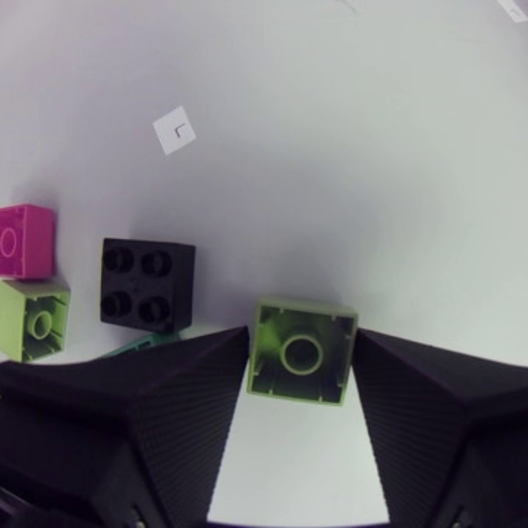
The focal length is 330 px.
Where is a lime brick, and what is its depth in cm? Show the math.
Position in the image: (304, 348)
Edge pixels: (251, 346), (347, 359)
Apparent span = √((347 − 251)² + (359 − 346)²) = 97 px
Actual span ≈ 3.6 cm
Distance from the camera = focal length × actual span ÷ apparent span = 330 × 3.6 ÷ 97 = 12.2 cm
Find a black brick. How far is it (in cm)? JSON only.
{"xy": [148, 283], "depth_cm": 10.6}
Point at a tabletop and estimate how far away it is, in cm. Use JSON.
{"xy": [405, 176], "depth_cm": 12.5}
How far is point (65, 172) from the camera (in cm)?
12.7
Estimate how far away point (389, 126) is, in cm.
12.6
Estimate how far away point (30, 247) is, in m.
0.11
